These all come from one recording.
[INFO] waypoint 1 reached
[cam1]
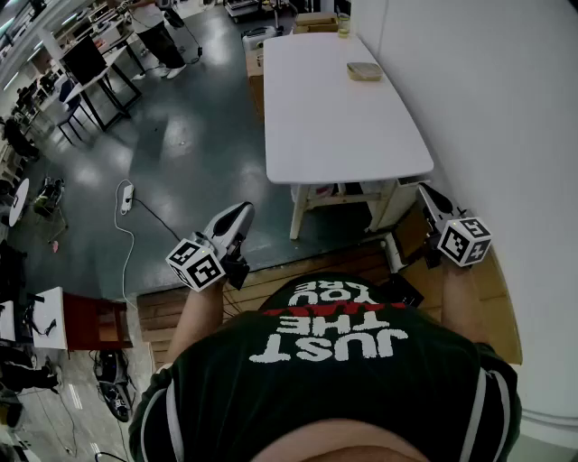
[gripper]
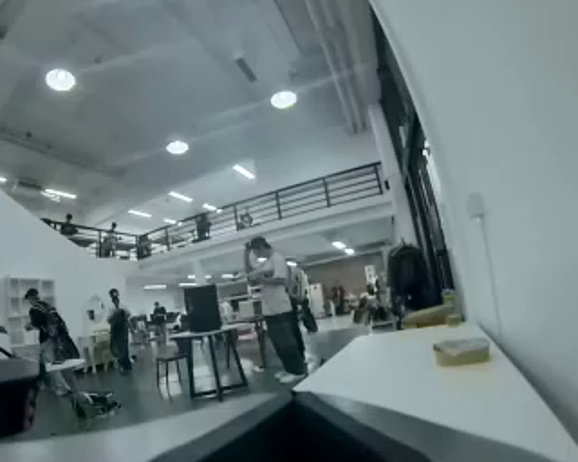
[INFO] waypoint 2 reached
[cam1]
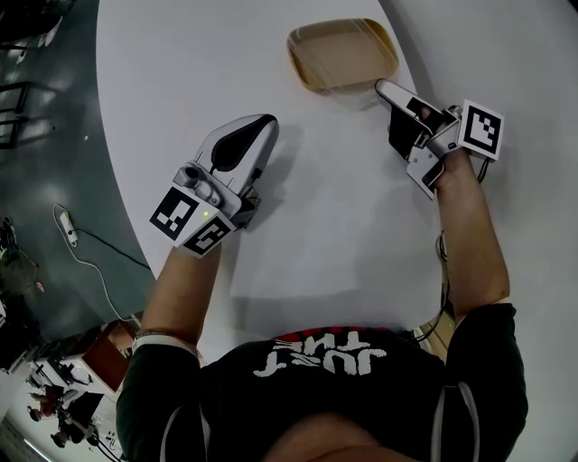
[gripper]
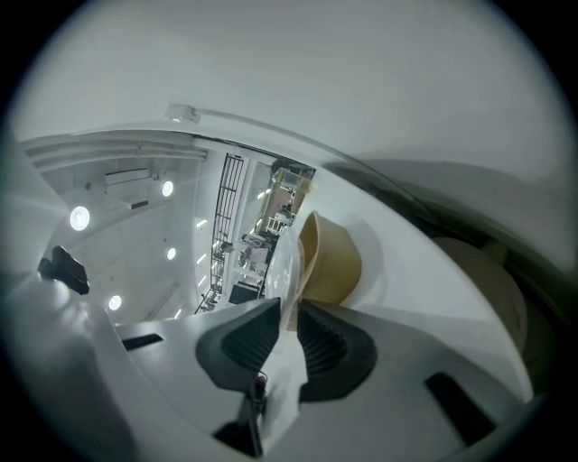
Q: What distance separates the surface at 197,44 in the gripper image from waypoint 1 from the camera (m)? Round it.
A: 3.8
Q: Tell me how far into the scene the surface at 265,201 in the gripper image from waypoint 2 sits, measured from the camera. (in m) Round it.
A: 5.4
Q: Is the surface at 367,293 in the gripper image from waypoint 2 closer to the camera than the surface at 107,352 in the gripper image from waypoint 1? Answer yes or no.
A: yes
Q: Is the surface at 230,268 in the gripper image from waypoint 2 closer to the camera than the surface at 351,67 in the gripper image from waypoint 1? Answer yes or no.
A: no
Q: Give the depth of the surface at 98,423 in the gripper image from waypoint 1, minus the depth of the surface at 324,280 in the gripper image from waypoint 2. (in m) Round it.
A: 1.7
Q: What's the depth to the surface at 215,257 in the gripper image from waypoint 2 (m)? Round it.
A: 5.7
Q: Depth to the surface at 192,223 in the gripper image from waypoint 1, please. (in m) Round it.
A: 6.6
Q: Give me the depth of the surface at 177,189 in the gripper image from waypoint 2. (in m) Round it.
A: 3.8
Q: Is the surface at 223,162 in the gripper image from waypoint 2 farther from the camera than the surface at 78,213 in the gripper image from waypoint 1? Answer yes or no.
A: no
